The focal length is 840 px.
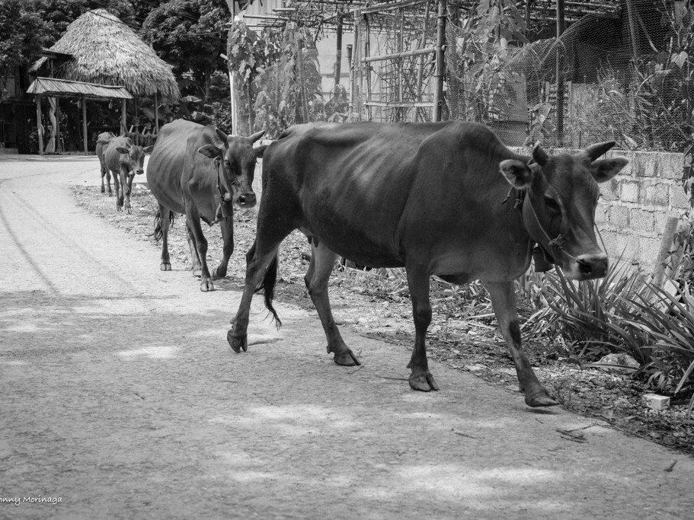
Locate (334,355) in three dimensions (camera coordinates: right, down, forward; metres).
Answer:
(-0.09, 0.70, 6.15)

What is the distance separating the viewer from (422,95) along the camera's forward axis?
10.1 m

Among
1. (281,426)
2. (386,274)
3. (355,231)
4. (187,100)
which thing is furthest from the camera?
(187,100)

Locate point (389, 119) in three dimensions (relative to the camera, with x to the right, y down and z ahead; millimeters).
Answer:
(554, -1830, 10847)

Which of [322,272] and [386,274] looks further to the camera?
[386,274]

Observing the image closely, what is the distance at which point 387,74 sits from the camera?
10.8 metres

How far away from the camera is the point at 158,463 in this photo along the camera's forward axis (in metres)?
4.06

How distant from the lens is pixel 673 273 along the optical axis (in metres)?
7.19

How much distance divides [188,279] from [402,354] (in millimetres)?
3921

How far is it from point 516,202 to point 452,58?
504 centimetres

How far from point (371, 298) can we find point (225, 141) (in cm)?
226

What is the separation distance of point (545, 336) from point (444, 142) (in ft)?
7.51

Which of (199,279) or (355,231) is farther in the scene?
(199,279)

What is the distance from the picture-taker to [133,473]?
3927mm

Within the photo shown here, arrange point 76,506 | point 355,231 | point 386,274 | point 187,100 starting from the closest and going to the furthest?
point 76,506 → point 355,231 → point 386,274 → point 187,100

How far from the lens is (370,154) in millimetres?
5745

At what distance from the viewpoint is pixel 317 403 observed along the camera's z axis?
5107 mm

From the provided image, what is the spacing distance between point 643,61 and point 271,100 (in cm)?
776

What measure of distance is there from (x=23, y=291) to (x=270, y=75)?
7.72m

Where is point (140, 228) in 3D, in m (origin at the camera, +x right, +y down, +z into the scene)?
(-3.53, -0.53, 14.32)

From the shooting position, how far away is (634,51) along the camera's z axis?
8514 millimetres

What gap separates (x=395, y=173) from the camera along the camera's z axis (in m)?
5.48

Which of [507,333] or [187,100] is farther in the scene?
[187,100]
